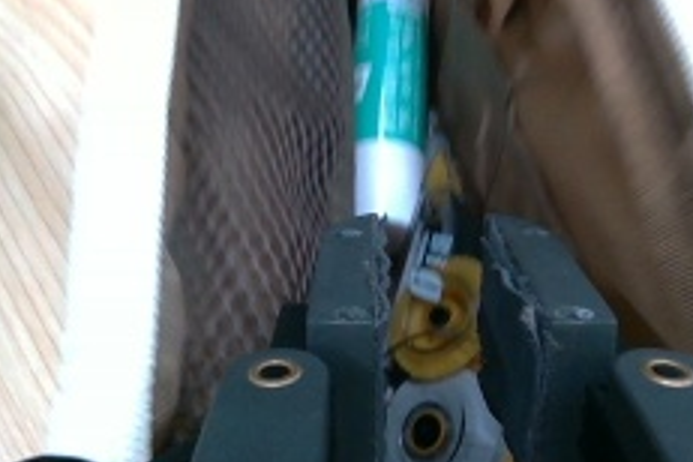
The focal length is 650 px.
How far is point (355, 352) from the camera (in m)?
0.077
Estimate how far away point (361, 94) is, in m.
0.184
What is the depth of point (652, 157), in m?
0.101
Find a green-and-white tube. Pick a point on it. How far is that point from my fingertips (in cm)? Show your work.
Where the fingertips would meet: at (430, 268), depth ≈ 11.2 cm
Green-and-white tube: at (391, 82), depth ≈ 18.3 cm
Forward = object depth − fingertip depth = 18.3 − 11.2 = 7.1 cm
Right of the fingertips ≈ -0.5 cm
Down from the fingertips ≈ -4.8 cm
Straight-line distance = √(forward² + right² + down²) = √(7.1² + (-0.5)² + (-4.8)²) = 8.6 cm
